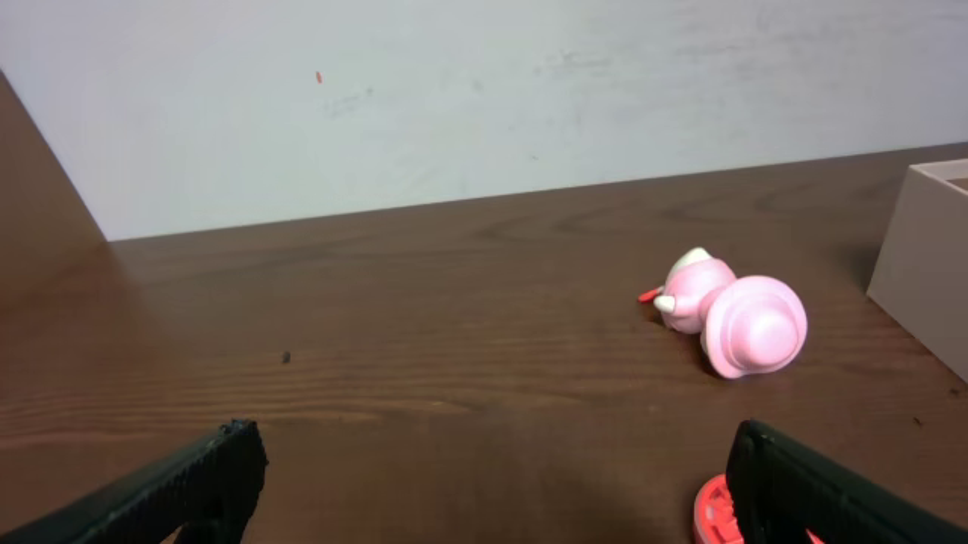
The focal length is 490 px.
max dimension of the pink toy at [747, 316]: 95 millimeters
